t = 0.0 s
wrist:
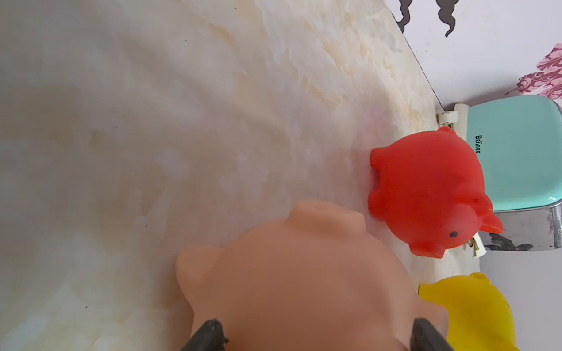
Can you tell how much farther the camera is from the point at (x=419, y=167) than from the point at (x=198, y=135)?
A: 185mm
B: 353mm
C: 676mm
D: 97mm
D
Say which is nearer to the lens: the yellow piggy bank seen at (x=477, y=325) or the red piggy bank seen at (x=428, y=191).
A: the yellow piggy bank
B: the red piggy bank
B
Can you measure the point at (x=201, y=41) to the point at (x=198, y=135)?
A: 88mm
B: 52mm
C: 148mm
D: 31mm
B
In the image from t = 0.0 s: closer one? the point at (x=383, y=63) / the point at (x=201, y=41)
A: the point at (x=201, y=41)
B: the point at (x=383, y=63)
A
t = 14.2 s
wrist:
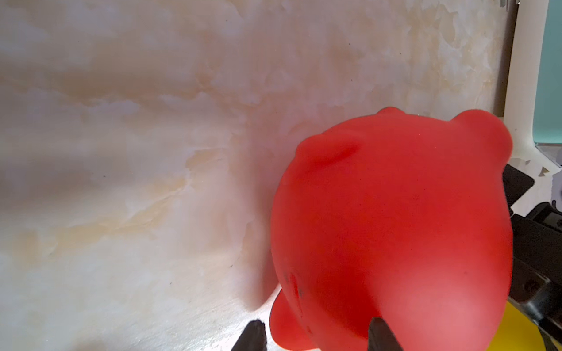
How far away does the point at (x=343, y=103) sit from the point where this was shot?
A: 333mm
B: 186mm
B
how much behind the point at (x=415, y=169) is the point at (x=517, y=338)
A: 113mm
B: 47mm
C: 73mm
A
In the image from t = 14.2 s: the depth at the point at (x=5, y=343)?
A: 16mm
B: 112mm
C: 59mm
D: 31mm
B
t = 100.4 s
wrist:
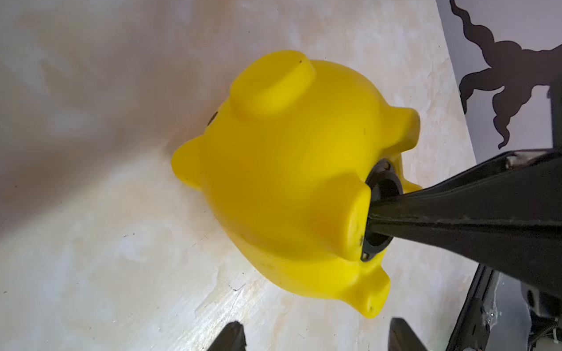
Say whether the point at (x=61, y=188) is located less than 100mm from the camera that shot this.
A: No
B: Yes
A
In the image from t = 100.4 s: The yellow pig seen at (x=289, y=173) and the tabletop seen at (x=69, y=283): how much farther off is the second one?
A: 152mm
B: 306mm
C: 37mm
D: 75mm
C
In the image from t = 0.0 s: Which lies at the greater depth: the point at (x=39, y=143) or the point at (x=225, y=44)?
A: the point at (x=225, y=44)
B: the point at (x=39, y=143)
A
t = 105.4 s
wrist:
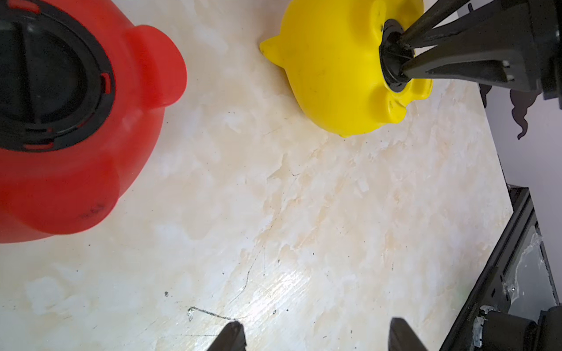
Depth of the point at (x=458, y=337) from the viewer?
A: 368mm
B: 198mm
A
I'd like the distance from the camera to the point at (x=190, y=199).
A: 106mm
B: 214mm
B
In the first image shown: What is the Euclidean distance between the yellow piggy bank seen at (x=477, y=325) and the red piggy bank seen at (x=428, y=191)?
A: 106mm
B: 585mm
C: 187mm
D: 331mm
C
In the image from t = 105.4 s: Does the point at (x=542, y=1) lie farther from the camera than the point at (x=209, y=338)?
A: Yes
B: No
B
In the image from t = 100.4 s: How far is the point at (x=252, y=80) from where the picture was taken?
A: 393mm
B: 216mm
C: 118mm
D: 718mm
C
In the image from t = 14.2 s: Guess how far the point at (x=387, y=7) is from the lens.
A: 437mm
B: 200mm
B
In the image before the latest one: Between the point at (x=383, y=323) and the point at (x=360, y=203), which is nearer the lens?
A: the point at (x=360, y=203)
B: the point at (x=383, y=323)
A
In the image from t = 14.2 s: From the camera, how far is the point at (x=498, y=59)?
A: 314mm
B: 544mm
A
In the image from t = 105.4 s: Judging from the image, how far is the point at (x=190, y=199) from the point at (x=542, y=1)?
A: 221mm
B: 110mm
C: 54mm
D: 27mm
A
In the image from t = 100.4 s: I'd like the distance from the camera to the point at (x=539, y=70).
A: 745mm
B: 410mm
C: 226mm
B
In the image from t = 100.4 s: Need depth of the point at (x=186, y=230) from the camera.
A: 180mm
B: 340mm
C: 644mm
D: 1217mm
A
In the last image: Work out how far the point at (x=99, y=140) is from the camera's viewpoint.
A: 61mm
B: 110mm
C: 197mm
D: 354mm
B
